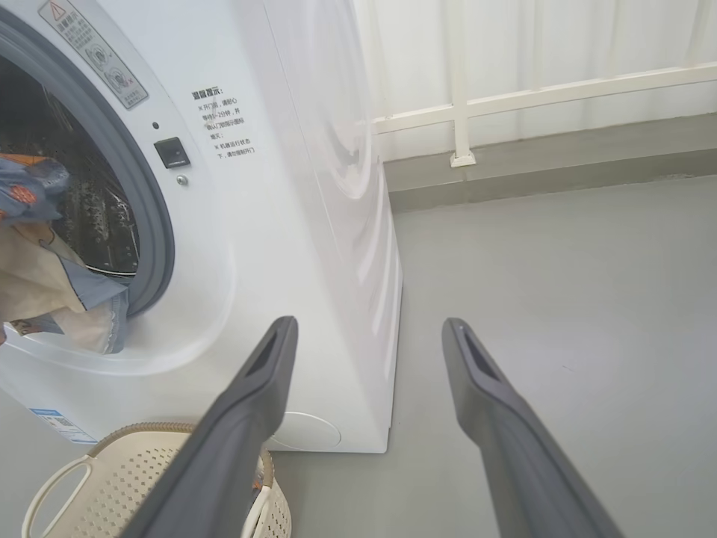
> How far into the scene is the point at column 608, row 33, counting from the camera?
approx. 0.785 m
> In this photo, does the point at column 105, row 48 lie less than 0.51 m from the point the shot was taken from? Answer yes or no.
yes
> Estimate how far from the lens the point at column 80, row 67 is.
approx. 0.246 m
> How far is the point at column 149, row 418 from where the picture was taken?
approx. 0.522 m
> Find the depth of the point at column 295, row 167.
approx. 0.261 m
